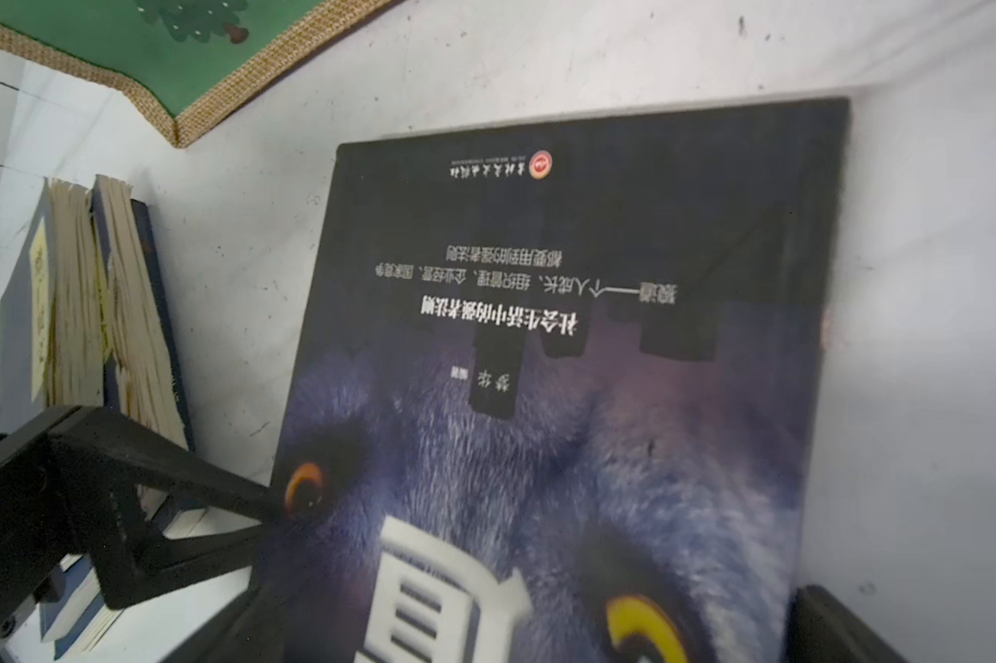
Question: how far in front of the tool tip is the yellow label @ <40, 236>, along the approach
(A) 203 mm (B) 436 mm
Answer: (A) 203 mm

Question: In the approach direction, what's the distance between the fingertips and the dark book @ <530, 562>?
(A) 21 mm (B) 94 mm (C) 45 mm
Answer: (A) 21 mm

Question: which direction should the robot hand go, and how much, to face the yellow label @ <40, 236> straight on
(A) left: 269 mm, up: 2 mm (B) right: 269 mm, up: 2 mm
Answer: (A) left: 269 mm, up: 2 mm

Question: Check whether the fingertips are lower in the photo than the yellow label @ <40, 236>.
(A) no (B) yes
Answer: (B) yes

